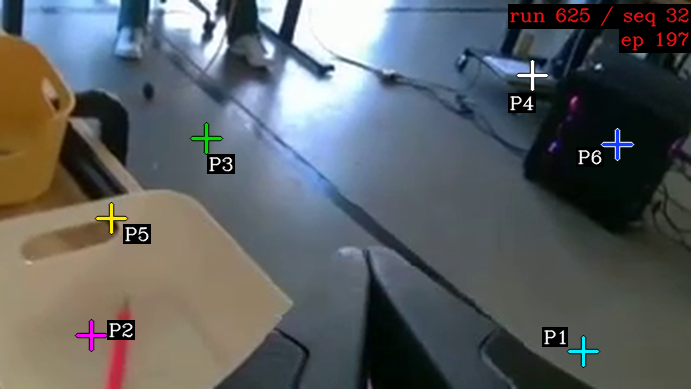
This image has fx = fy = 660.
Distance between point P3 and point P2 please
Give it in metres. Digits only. 2.05
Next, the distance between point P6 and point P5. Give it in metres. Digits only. 2.50
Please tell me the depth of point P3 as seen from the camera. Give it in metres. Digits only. 2.38
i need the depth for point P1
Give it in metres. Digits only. 1.93
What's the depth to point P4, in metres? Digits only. 3.57
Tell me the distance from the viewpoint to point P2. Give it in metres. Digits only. 0.38
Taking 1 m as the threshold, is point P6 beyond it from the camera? yes
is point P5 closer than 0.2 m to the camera no
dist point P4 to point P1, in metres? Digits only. 1.99
